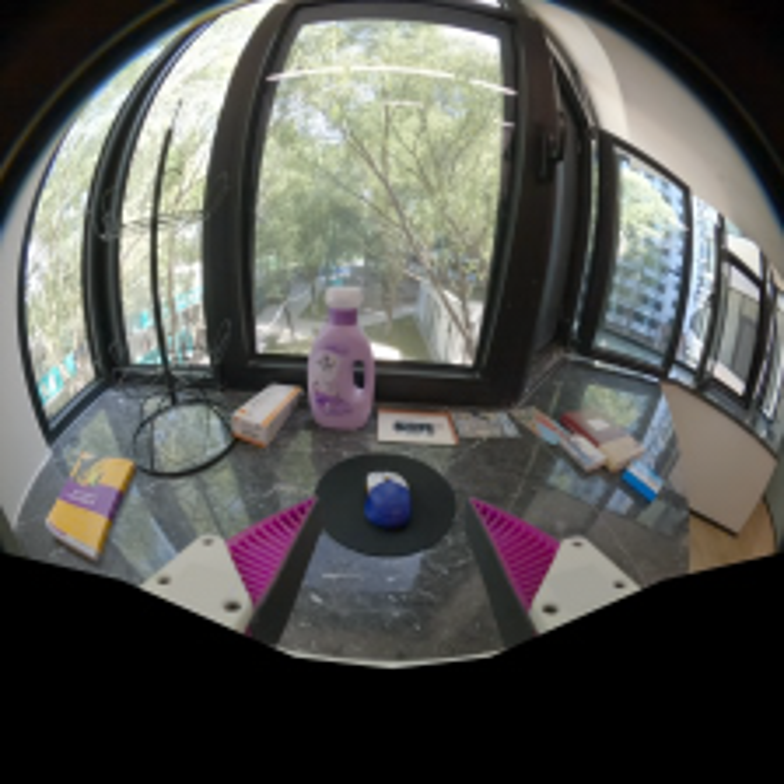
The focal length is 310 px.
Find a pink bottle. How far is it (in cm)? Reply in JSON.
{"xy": [341, 341], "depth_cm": 52.7}
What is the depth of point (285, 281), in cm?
61.8
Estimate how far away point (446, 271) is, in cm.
62.9
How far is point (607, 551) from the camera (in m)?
0.347
